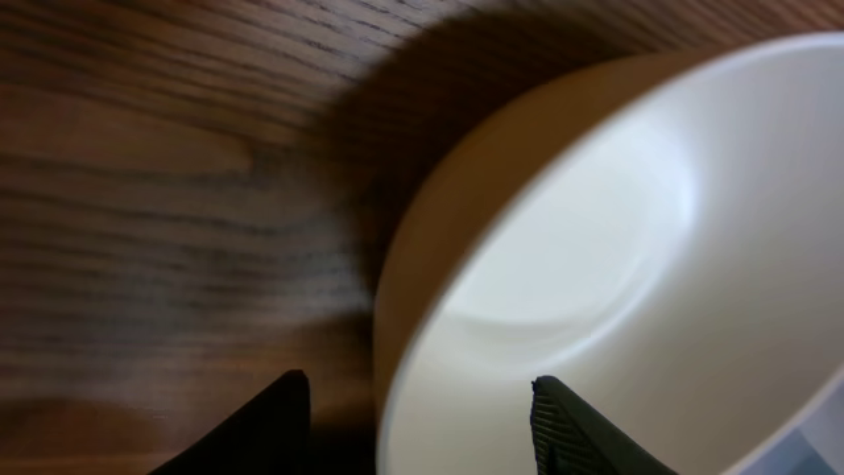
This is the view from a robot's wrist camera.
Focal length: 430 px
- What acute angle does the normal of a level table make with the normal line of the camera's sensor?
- roughly 34°
